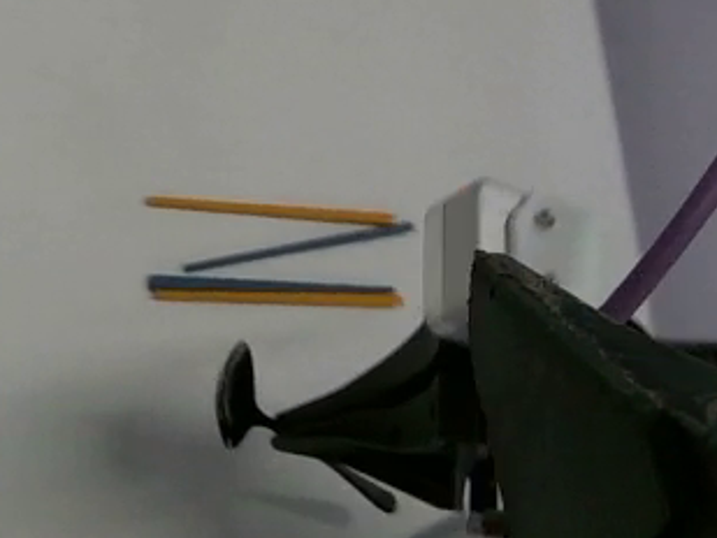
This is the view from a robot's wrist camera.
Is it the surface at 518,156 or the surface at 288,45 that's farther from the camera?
surface at 518,156
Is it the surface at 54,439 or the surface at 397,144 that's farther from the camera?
surface at 397,144
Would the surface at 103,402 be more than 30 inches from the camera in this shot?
no
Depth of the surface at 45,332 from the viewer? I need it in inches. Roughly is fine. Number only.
15
